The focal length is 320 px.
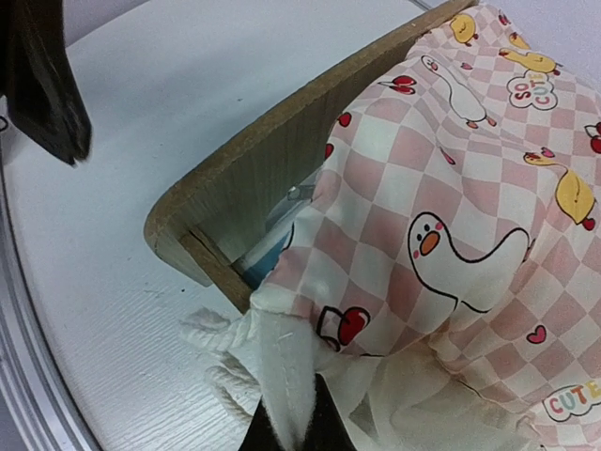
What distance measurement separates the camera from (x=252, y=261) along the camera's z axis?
0.187 metres

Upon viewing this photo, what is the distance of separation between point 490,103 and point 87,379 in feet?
1.353

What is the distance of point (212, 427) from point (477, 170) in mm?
278

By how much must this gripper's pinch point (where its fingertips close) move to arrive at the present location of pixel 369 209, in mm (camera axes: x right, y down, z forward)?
(27, -57, 21)

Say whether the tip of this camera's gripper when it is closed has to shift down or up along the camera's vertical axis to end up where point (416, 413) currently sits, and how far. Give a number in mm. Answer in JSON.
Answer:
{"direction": "down", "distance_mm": 75}

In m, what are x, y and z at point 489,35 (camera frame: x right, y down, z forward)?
(0.173, -0.169, 0.214)

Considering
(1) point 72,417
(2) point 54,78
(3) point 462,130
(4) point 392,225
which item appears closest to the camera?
(2) point 54,78

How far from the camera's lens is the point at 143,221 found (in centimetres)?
30.4

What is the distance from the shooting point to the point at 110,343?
26.2 centimetres

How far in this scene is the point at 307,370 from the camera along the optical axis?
77 millimetres

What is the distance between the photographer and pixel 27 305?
263 millimetres

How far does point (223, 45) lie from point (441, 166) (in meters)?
0.382

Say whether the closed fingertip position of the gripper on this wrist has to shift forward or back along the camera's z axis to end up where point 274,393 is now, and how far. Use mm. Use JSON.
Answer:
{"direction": "back", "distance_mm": 19}

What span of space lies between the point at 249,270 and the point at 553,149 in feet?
0.629

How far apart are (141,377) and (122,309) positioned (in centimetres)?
6.7

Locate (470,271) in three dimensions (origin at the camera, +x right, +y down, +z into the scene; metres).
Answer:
(0.072, 0.018, 0.118)

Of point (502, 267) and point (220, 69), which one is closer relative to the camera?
point (502, 267)

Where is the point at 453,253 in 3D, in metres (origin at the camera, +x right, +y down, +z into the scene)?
(0.063, 0.011, 0.118)

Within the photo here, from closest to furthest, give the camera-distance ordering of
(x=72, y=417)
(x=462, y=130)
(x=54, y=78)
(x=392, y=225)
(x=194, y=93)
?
1. (x=54, y=78)
2. (x=392, y=225)
3. (x=462, y=130)
4. (x=72, y=417)
5. (x=194, y=93)

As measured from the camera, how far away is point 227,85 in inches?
14.30

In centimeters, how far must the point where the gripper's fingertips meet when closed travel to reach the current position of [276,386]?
2.1

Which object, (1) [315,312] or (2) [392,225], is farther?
(2) [392,225]

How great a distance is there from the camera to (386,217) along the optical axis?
0.379 feet

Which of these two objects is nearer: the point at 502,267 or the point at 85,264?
the point at 502,267

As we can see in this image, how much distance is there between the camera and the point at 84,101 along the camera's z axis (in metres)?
0.364

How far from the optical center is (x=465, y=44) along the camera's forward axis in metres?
0.209

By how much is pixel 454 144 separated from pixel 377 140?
0.055 meters
